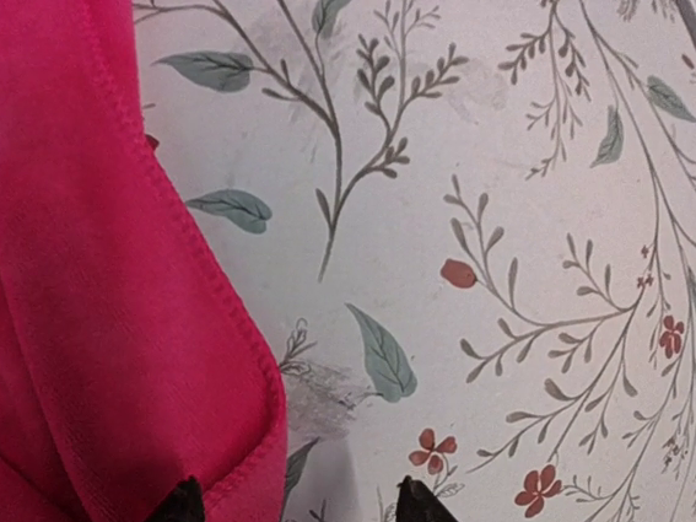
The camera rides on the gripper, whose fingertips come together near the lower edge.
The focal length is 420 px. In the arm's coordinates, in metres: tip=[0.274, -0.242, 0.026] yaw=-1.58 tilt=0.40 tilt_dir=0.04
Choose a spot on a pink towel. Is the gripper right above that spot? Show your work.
Pink towel: at (95, 367)
Going straight down, the gripper lands at: (302, 459)
Offset right in the picture ≈ -0.056 m
Offset up in the picture ≈ 0.030 m
Picture right, in the arm's axes = (cos(yaw), sin(yaw)) = (cos(-1.58), sin(-1.58)) = (-0.009, -1.000)
Picture up, in the arm's axes = (-sin(yaw), cos(yaw)) = (1.000, -0.009)
Move = offset right × picture right + offset up × picture up = -0.056 × (-0.009, -1.000) + 0.030 × (1.000, -0.009) = (0.031, 0.056) m
Goal = tip + move = (0.274, -0.242) + (0.031, 0.056) = (0.305, -0.186) m
Distance to move = √(0.031² + 0.056²) = 0.064 m
Lined up (within 0.02 m)? 0.064 ≥ 0.02, so no
